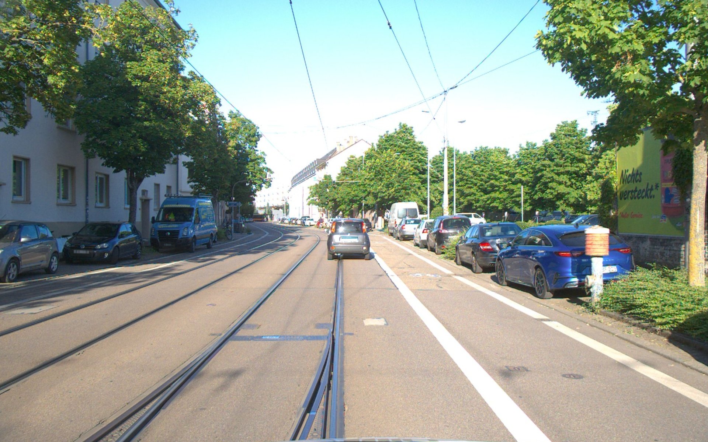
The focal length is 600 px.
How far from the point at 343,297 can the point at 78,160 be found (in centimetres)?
2000

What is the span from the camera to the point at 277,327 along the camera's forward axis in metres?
8.76

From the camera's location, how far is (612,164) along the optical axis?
17.2 metres

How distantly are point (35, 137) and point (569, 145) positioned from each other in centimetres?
5690

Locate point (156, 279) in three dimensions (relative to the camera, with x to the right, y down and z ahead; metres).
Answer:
(-5.34, 1.57, 15.68)

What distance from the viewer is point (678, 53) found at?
8.54 metres

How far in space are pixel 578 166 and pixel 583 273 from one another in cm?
5933

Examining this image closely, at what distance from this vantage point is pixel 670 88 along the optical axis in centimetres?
882

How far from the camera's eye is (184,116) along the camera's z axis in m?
25.2

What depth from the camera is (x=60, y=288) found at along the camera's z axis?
46.7ft

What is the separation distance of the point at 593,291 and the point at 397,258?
14.1 m

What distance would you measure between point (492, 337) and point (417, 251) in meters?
21.6

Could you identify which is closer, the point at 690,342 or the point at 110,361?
the point at 110,361

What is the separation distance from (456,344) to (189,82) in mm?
23399

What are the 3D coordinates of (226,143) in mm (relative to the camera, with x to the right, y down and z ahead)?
(-9759, -5174, 43749)

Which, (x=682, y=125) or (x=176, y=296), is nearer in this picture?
(x=682, y=125)

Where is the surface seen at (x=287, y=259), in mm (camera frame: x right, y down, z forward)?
(-2823, 1554, 23214)

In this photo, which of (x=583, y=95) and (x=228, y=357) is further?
(x=583, y=95)

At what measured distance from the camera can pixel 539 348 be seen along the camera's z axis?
7.41 m

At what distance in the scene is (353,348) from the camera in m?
7.35

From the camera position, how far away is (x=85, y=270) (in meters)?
19.8

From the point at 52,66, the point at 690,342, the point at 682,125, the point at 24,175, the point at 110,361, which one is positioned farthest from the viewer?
the point at 24,175

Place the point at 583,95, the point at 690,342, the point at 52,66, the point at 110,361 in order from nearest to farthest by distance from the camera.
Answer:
the point at 110,361, the point at 690,342, the point at 583,95, the point at 52,66
